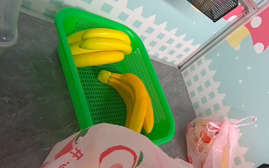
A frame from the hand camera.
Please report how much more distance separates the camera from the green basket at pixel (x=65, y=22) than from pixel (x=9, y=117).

Approx. 0.100 m

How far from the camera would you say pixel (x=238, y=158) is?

Approx. 0.704 m

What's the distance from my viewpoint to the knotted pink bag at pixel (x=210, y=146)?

Approx. 0.586 m

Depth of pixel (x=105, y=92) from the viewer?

Approx. 0.603 m

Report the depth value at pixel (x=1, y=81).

Approx. 0.471 m

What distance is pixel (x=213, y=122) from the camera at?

Approx. 0.613 m

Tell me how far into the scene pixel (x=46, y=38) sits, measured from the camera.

Approx. 0.589 m

